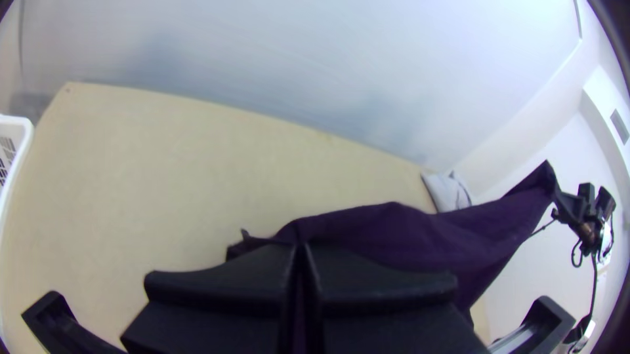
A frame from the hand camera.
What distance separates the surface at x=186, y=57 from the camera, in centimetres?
40.5
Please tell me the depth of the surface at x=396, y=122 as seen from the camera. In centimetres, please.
69.3
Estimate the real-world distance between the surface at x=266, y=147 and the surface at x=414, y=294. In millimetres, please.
377
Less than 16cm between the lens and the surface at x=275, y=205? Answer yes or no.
no
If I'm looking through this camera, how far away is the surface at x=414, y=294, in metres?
0.041
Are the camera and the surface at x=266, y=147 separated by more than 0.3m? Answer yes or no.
yes
